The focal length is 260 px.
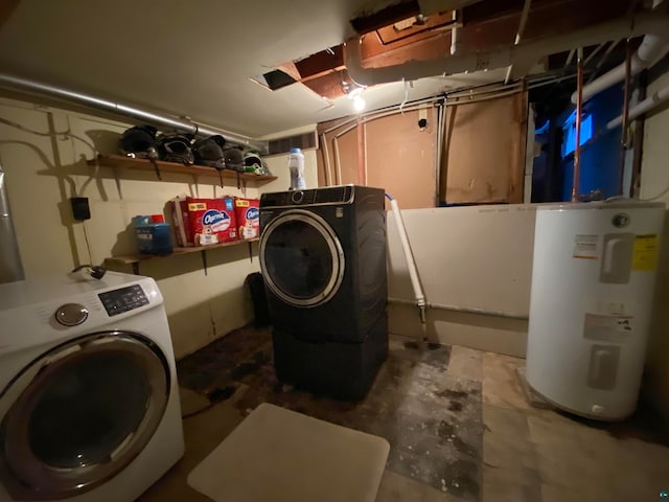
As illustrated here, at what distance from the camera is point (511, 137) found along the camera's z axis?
2.00 metres

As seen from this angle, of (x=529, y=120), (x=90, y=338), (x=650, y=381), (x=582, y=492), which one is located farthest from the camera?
(x=529, y=120)

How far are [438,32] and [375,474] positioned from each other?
2296 mm

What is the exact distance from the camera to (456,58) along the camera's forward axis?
4.44 feet

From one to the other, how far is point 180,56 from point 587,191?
119 inches

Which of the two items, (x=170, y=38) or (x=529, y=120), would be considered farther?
(x=529, y=120)

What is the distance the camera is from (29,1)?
3.25 ft

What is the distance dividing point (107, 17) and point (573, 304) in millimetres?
2572

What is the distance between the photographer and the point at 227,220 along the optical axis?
2.32 m

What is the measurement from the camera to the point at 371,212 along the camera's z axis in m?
1.71

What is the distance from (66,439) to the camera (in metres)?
1.03

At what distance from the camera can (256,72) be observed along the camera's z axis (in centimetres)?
164

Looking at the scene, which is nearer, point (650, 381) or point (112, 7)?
point (112, 7)

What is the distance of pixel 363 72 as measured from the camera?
4.88ft

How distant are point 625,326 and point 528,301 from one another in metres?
0.65

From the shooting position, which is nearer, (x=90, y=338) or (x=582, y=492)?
(x=90, y=338)

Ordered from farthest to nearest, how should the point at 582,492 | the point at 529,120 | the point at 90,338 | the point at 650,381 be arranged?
the point at 529,120, the point at 650,381, the point at 582,492, the point at 90,338

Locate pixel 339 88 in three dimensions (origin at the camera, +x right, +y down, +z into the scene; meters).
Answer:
(0.04, -1.21, 1.93)

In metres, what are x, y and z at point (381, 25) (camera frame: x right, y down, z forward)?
(0.22, -1.07, 1.23)

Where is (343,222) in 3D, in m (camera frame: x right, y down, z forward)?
(0.05, -0.16, 1.43)

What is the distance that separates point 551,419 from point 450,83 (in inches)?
90.8

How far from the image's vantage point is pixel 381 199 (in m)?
1.91

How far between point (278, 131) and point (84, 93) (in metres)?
1.58
